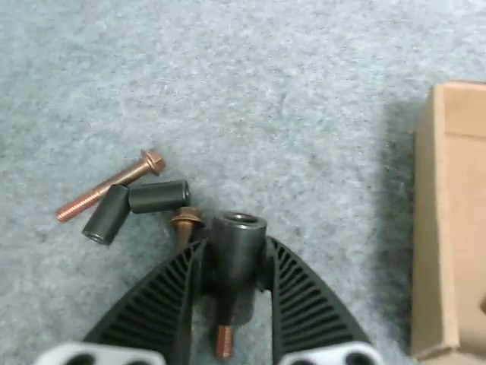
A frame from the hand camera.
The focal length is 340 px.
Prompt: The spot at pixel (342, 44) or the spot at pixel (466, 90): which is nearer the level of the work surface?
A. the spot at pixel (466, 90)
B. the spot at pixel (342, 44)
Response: B.

